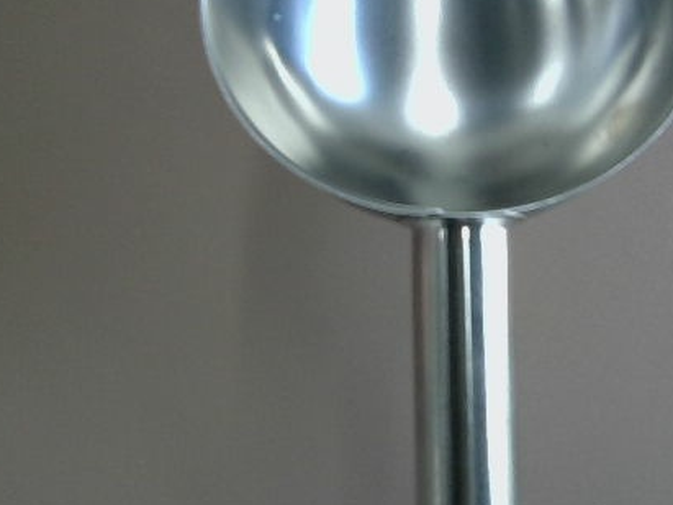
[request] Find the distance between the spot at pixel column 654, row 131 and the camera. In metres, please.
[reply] 0.139 m.
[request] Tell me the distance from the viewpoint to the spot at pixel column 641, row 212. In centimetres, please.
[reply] 29.5 cm.
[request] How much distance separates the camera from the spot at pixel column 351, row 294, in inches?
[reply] 12.1 in.
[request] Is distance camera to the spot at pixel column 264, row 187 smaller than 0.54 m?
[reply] Yes.
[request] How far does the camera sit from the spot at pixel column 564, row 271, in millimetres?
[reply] 302 mm.
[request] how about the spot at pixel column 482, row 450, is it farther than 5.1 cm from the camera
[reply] Yes.
